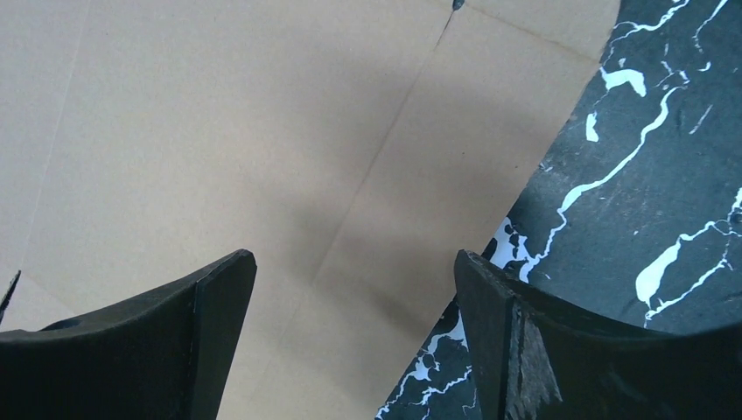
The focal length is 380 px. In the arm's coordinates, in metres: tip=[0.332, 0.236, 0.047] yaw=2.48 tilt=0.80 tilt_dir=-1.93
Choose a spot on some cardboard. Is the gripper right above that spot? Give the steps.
Cardboard: pixel (320, 133)
Spot straight below the gripper: (374, 243)
Error right in the picture ≈ -0.026 m
Error up in the picture ≈ 0.052 m
Picture right, in the arm's axes = (cos(yaw), sin(yaw)) = (cos(2.48), sin(2.48)) = (-0.789, 0.614)
Picture up, in the arm's axes = (-sin(yaw), cos(yaw)) = (-0.614, -0.789)
Move = error right × picture right + error up × picture up = -0.026 × (-0.789, 0.614) + 0.052 × (-0.614, -0.789) = (-0.011, -0.057) m
Goal = tip + move = (0.332, 0.236) + (-0.011, -0.057) = (0.321, 0.179) m
Distance to move = √((-0.011)² + (-0.057)²) = 0.058 m
Lined up (within 0.02 m)? 0.058 ≥ 0.02, so no
